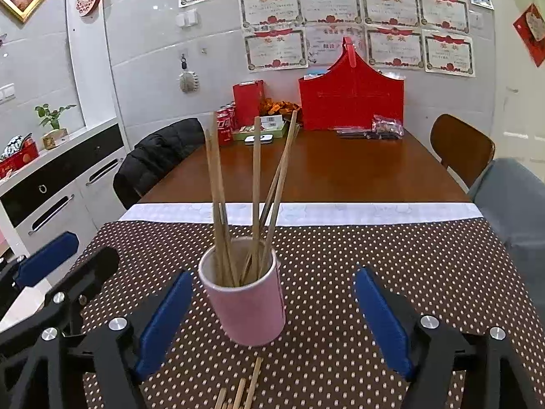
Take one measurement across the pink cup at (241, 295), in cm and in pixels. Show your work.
Actual size ≈ 7.5 cm
Opposite edges: (209, 300), (281, 289)
Size in pixels = sqrt((281 - 209)^2 + (300 - 289)^2) = 73 px
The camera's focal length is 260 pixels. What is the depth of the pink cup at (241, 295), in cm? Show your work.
Distance from the camera = focal length * actual size / size in pixels = 260 * 7.5 / 73 = 26.7 cm
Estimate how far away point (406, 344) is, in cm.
6.7
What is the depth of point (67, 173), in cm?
98.1
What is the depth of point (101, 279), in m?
0.12
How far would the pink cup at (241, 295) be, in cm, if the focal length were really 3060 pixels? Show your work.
Distance from the camera = focal length * actual size / size in pixels = 3060 * 7.5 / 73 = 314.4 cm
